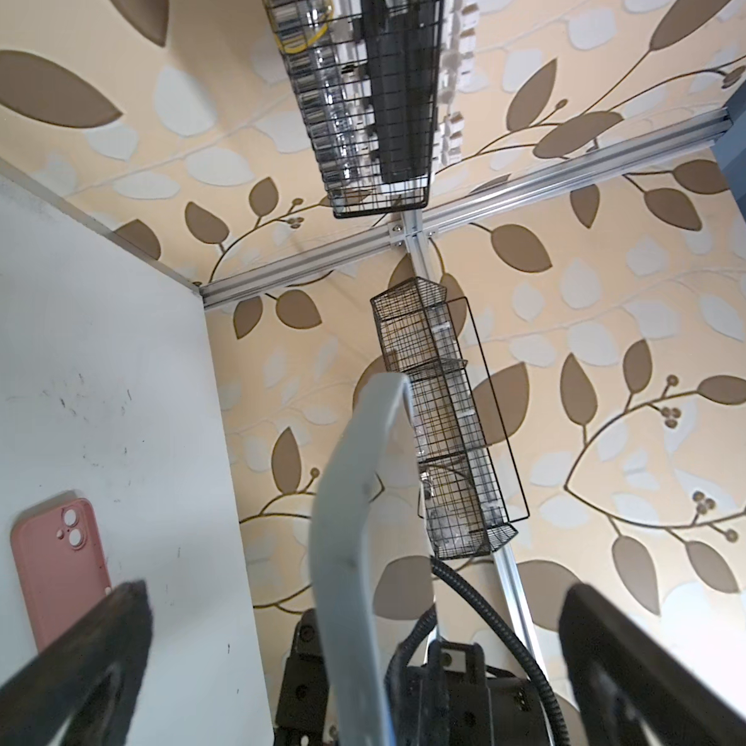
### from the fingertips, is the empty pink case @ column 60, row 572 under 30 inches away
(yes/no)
yes

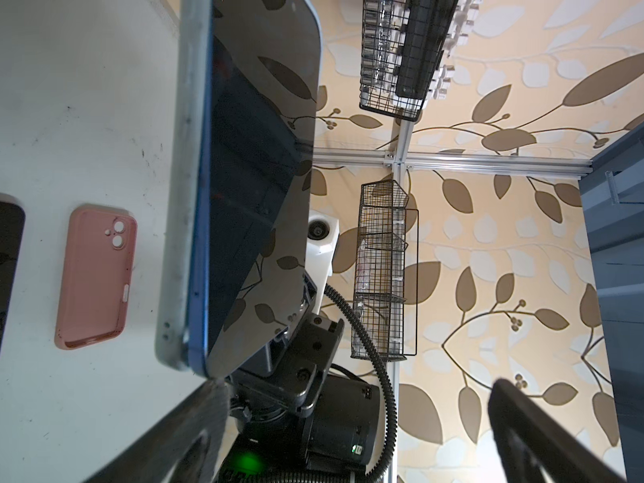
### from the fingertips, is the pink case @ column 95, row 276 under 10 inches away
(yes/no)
no

